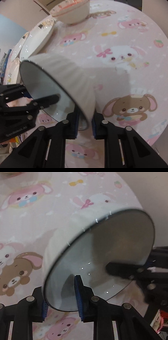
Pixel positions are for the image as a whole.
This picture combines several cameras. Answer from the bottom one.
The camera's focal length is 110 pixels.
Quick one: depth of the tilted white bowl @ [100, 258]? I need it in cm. Roughly 14.7 centimetres.
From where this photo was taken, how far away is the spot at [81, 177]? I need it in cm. Roughly 18.2 centimetres.
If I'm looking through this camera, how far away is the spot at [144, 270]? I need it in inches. Roughly 4.2 inches.
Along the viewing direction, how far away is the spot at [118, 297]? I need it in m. Roughly 0.167 metres.
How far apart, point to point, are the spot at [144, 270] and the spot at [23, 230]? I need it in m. Roughly 0.158 metres.
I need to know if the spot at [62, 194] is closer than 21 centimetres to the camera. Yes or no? Yes.
